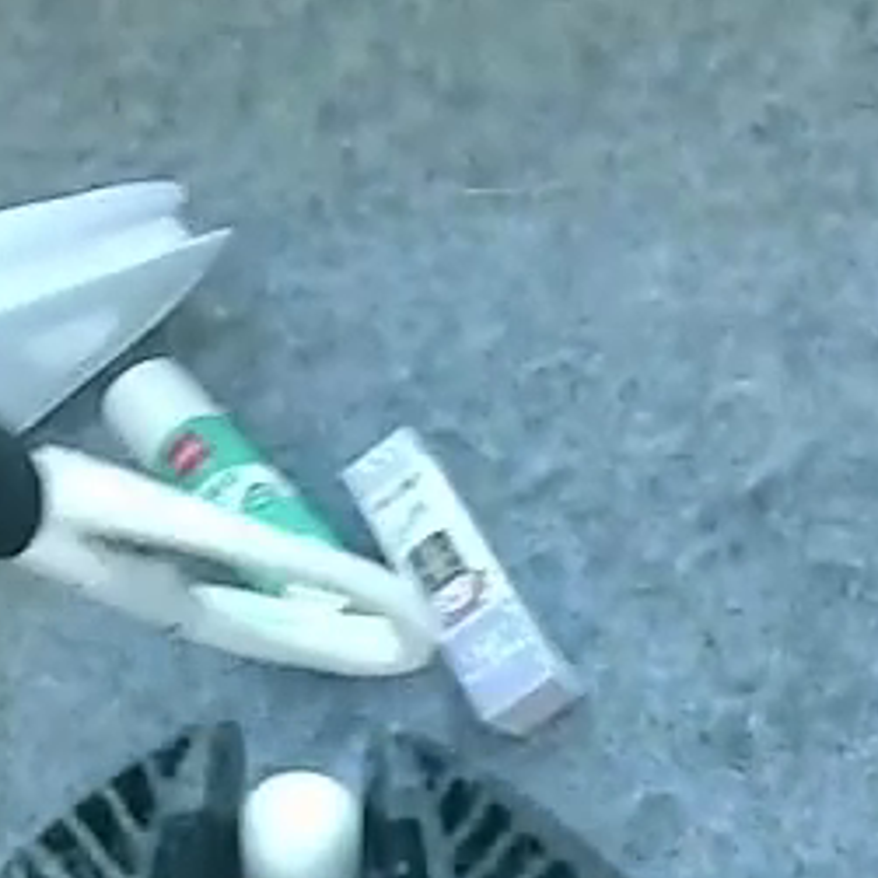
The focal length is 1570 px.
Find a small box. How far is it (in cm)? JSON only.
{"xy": [519, 680], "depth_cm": 27.1}
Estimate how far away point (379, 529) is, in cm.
29.5
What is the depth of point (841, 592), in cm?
26.3
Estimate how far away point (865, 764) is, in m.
0.25
